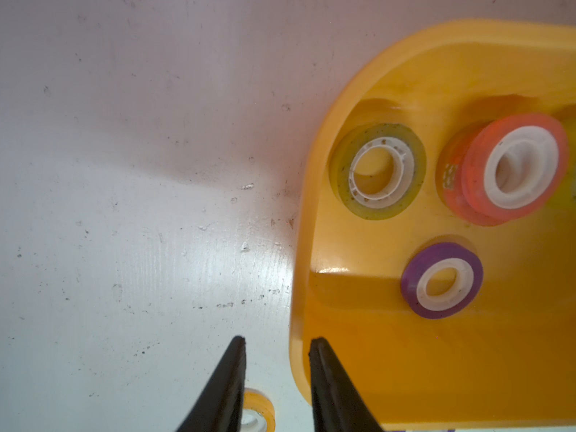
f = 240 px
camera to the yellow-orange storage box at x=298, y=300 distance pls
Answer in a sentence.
The yellow-orange storage box at x=298, y=300 sits about 9.6 cm away.
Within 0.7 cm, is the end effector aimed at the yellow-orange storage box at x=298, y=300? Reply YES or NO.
NO.
